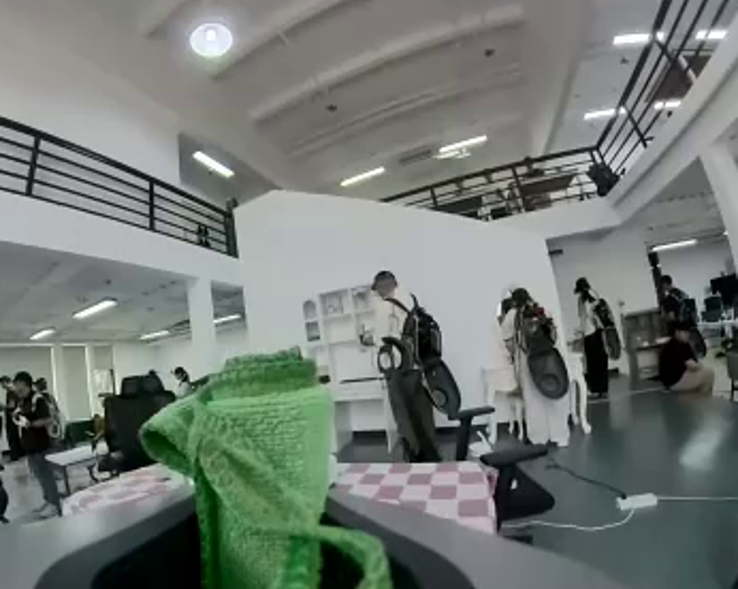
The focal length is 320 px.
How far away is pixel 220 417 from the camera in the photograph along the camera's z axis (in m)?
0.071

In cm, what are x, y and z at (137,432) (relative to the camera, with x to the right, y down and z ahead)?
(-158.7, 97.2, 171.3)

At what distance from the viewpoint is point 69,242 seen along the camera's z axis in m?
2.083

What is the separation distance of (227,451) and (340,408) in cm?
386.1

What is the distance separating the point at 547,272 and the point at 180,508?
161.44 inches

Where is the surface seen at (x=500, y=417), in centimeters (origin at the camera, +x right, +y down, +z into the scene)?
(142.6, 123.3, 329.5)

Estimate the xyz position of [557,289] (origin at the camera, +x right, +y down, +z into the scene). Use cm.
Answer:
(223.7, -9.8, 379.9)

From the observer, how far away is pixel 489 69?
549.5 centimetres

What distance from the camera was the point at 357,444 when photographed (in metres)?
3.541

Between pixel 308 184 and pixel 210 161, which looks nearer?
pixel 210 161

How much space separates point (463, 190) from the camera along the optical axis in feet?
17.797

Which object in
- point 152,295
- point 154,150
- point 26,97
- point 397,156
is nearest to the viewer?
point 26,97

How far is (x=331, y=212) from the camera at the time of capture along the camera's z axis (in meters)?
4.247

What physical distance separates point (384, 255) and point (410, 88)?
12.886 feet

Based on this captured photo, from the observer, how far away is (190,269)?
11.839ft

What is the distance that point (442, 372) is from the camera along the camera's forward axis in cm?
278.2

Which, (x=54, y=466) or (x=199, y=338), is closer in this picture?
(x=54, y=466)

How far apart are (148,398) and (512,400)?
3457 millimetres

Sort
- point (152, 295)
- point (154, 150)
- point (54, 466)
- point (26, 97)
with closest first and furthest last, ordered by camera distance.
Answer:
point (54, 466), point (26, 97), point (154, 150), point (152, 295)

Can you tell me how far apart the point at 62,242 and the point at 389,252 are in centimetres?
352.4

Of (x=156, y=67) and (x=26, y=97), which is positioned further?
(x=156, y=67)

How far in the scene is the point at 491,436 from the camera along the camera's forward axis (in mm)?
3134

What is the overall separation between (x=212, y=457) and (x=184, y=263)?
413.0 centimetres
